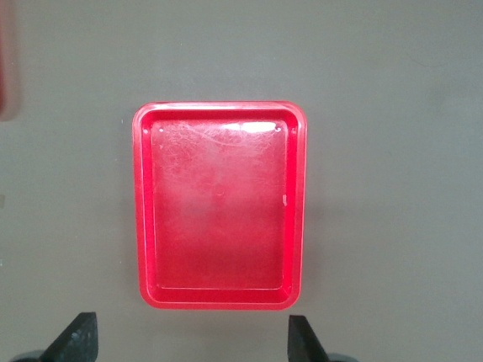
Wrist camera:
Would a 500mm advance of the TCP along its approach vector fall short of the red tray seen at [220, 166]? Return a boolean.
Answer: False
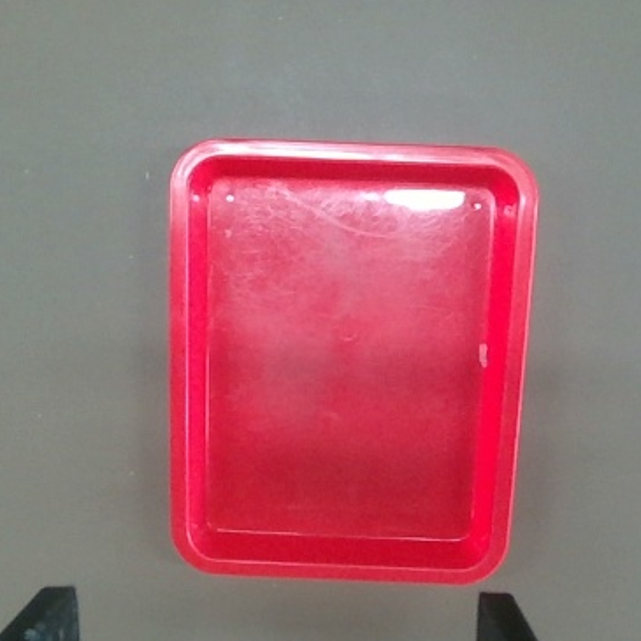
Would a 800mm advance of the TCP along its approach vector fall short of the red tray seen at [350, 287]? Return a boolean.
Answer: False
